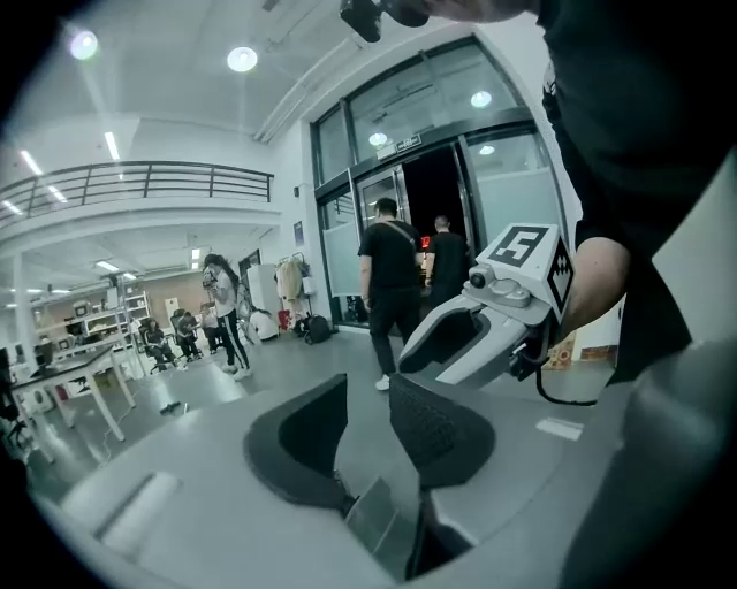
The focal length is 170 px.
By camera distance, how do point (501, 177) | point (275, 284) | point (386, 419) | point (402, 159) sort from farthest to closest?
point (275, 284), point (402, 159), point (501, 177), point (386, 419)

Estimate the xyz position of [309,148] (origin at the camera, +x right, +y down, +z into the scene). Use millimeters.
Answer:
(-1161, -2796, 2715)

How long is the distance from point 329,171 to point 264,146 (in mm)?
2191

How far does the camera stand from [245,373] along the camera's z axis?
162.1 centimetres

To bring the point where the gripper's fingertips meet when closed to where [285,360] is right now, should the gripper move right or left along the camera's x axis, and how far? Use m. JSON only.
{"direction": "left", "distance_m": 1.137}

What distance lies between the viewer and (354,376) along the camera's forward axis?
166.4 centimetres

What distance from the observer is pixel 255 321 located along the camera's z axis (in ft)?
9.25

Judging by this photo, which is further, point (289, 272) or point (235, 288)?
point (289, 272)

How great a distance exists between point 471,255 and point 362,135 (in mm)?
2583

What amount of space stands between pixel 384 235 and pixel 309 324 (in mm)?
1973

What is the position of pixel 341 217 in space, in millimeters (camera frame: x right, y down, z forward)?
(-471, -1276, 2809)

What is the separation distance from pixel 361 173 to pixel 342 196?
0.57m

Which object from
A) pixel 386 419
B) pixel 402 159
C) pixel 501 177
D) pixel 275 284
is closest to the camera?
pixel 386 419

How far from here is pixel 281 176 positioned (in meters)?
3.06

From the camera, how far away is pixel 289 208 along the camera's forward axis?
301.8cm

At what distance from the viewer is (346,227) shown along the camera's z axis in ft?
8.90

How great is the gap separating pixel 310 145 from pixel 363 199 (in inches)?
73.98

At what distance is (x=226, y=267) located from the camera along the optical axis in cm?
148.9

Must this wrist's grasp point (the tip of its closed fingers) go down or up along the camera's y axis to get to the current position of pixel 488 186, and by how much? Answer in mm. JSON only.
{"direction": "up", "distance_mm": 1186}

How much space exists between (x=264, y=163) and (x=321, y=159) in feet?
5.01

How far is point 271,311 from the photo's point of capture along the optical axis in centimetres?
339.3

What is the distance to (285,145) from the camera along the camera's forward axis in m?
2.88

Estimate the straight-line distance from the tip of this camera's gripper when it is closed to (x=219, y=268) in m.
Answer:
2.02

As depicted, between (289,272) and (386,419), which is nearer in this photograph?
(386,419)

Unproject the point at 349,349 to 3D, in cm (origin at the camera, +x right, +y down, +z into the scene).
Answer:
(-26.8, 76.7, 230.0)

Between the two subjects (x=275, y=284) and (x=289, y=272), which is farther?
(x=275, y=284)

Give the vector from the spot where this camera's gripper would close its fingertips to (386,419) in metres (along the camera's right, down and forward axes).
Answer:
(0.114, 0.850, 0.972)
